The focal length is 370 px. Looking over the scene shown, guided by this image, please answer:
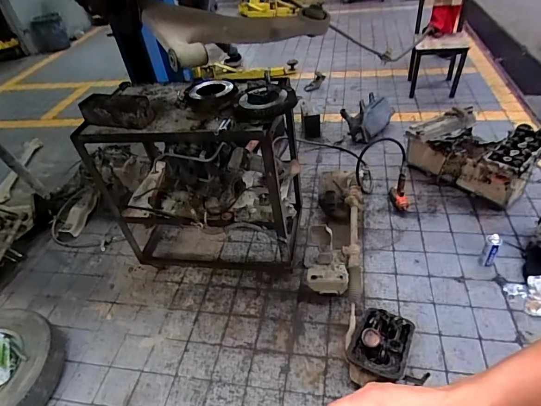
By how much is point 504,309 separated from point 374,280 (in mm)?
555

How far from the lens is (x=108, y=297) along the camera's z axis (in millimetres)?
1900

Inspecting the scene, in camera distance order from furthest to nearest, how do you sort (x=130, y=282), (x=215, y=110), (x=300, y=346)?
(x=130, y=282)
(x=300, y=346)
(x=215, y=110)

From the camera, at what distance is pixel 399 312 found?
162.1 centimetres

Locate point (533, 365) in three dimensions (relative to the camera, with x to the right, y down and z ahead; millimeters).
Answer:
(265, 163, 368)

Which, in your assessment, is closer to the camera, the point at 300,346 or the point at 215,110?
the point at 215,110

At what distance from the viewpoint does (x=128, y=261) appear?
210.0 cm

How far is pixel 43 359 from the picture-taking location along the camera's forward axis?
1522 millimetres

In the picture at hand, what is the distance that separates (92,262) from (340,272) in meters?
1.41

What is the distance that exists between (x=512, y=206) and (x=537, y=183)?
25.2 cm

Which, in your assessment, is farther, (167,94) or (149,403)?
(167,94)

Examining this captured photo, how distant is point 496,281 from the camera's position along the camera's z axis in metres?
1.71

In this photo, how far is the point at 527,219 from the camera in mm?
1955

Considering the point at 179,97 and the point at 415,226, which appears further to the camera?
the point at 415,226

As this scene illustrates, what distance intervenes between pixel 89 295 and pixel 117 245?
361mm

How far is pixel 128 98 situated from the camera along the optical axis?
137.0cm

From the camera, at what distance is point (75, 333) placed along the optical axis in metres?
1.75

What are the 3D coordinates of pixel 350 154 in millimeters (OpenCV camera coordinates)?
(573, -345, 2605)

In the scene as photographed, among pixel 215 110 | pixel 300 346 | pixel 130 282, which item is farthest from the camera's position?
pixel 130 282

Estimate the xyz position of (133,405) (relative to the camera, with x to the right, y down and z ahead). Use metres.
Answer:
(-0.554, 0.820, 1.480)

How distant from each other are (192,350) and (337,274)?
28.50 inches

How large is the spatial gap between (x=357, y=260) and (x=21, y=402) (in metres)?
1.49

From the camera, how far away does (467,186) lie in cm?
215.4
